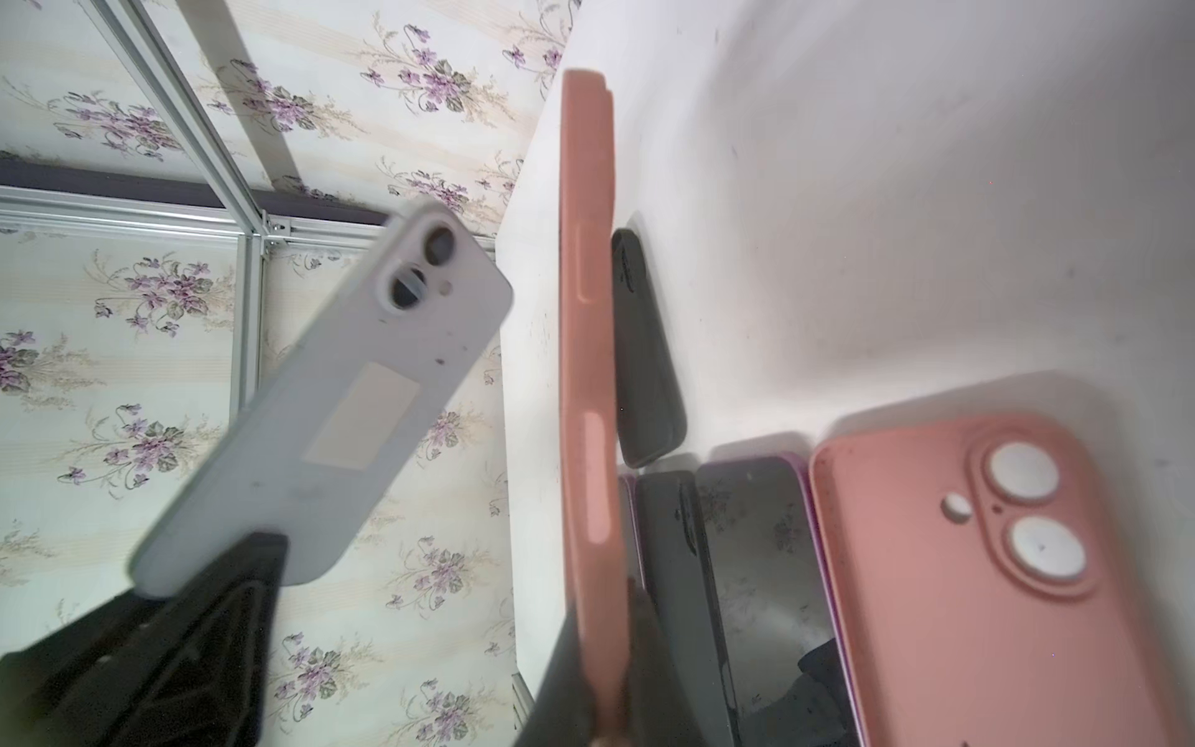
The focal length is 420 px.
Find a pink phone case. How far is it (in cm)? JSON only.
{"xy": [595, 551], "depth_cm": 7.3}
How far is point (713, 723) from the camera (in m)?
0.221
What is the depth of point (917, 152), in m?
0.133
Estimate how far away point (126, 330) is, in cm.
61.7
